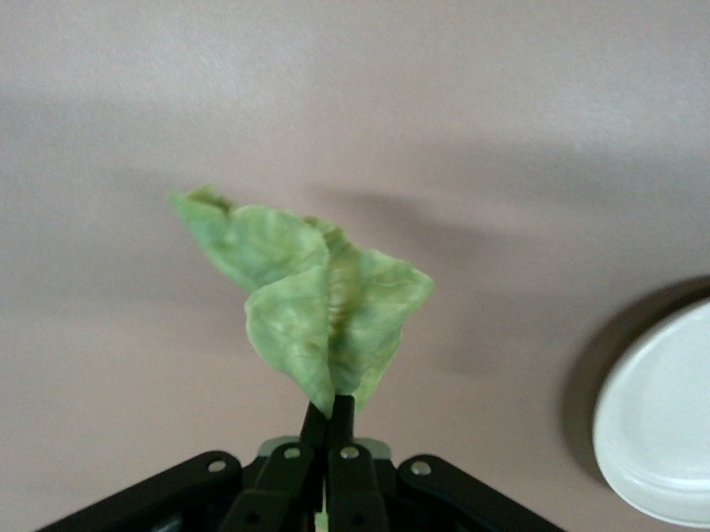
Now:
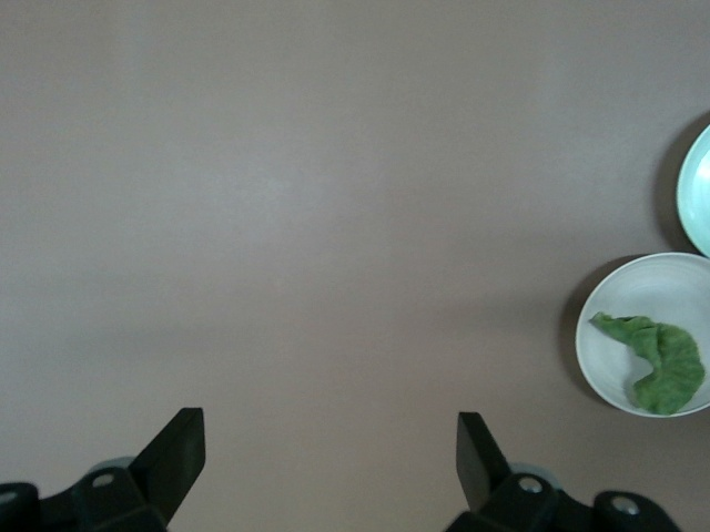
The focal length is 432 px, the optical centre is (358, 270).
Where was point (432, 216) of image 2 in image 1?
[396, 138]
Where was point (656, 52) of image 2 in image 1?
out of view
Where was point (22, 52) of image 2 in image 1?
out of view
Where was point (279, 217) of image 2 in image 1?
[82, 83]
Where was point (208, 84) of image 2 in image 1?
out of view
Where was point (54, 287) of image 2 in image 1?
out of view
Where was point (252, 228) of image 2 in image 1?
[24, 97]
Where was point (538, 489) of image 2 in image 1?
on the gripper
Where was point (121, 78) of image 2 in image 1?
out of view
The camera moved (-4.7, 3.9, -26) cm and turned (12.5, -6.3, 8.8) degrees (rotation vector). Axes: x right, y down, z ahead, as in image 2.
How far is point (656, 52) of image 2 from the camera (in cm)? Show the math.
In image 1: out of view, so can't triangulate
Depth by eye ≈ 48.1 cm
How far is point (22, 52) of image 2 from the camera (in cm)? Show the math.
In image 1: out of view, so can't triangulate
Depth by eye ≈ 55.9 cm
